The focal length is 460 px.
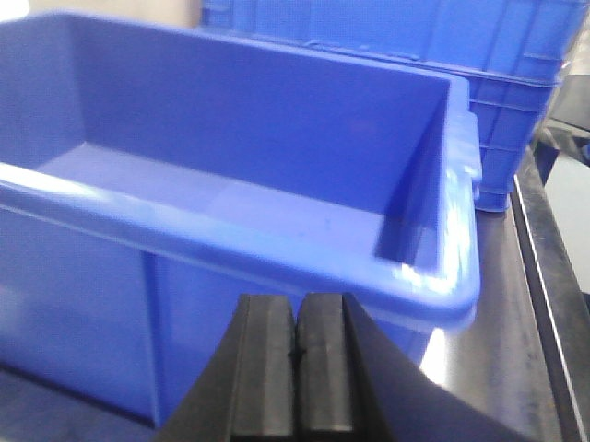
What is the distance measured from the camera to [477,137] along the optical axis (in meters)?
0.31

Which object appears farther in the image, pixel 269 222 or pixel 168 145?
pixel 168 145

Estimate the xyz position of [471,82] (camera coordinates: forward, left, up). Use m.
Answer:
(0.507, -0.195, 0.138)

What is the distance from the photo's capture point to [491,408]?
0.32 meters

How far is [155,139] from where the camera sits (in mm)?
583

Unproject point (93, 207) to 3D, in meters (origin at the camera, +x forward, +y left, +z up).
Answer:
(0.199, 0.087, 0.000)

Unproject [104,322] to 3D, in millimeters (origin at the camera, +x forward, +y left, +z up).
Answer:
(251, 103, -63)

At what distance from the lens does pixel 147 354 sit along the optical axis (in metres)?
0.24

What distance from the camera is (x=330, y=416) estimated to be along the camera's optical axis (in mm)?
77

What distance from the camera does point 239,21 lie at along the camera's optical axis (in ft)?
1.79

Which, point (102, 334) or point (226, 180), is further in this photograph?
point (226, 180)

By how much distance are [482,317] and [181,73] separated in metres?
0.41

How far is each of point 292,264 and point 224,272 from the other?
32 millimetres

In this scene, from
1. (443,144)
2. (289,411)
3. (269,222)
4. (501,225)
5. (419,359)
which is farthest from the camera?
(501,225)

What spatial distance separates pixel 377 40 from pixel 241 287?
399 millimetres

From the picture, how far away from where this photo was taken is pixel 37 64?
52.2 centimetres

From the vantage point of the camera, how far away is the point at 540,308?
1.347ft

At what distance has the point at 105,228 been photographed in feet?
0.66

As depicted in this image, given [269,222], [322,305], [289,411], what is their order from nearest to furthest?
1. [289,411]
2. [322,305]
3. [269,222]

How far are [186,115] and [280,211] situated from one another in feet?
0.55

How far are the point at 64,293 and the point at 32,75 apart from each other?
37.4 centimetres

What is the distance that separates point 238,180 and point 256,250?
394 millimetres

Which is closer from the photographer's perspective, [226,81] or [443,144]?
[443,144]
